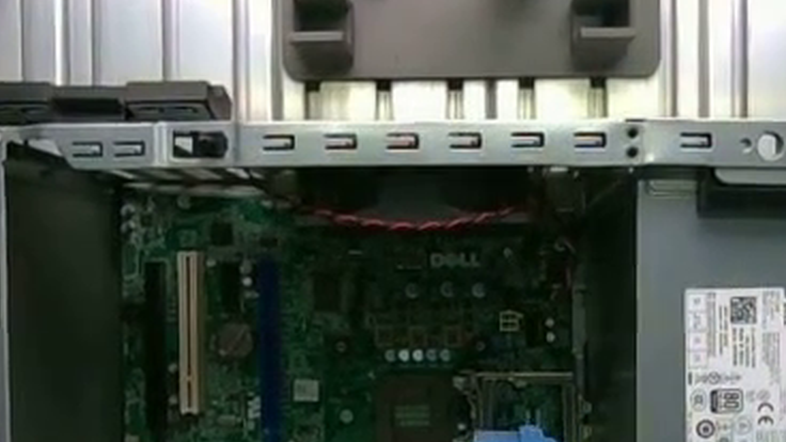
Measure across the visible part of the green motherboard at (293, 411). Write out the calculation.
Actual size ≈ 24.3 cm
Opposite edges: (127, 411), (579, 411)
Size in the image = 579 - 127 = 452 px
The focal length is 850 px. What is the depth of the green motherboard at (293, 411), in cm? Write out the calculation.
Distance = focal length · actual size / size in the image = 850 · 24.3 / 452 = 45.7 cm
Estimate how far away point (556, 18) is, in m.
0.46
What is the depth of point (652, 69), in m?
0.47
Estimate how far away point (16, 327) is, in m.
0.32
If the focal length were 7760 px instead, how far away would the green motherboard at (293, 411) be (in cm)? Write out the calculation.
Distance = focal length · actual size / size in the image = 7760 · 24.3 / 452 = 417.2 cm
